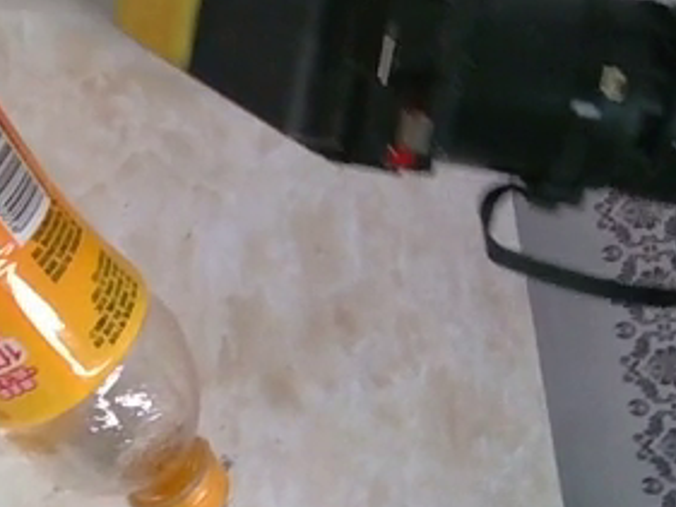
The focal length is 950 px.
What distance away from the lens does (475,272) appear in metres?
0.641

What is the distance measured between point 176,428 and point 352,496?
20.9 centimetres

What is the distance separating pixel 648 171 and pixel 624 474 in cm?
55.8

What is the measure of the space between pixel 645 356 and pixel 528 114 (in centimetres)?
54.2

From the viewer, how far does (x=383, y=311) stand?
0.521 metres

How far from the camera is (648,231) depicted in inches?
29.60

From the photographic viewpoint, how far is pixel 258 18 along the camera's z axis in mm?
248

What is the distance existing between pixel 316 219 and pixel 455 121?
215 millimetres

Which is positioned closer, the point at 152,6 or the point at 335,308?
the point at 152,6

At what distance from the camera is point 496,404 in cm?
63.8

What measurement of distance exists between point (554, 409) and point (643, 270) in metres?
0.132

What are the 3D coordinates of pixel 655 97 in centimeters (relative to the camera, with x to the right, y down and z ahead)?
(8.2, -4.1, 26.0)

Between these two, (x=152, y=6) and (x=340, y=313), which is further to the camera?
(x=340, y=313)

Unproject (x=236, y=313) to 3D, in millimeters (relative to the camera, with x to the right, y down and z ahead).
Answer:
(-44, 26, 405)

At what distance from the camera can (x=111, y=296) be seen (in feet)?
0.831

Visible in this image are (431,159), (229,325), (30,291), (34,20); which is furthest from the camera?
(229,325)

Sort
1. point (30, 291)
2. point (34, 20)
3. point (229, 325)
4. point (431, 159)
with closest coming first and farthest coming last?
point (30, 291)
point (431, 159)
point (34, 20)
point (229, 325)

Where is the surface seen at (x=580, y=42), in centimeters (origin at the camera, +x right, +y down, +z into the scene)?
(6.3, -5.6, 25.8)

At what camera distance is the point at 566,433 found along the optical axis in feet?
2.597

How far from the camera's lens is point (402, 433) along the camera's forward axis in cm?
52.1

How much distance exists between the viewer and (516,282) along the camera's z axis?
70.1cm

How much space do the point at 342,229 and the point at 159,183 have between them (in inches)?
5.69

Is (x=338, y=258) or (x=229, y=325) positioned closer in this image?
(x=229, y=325)
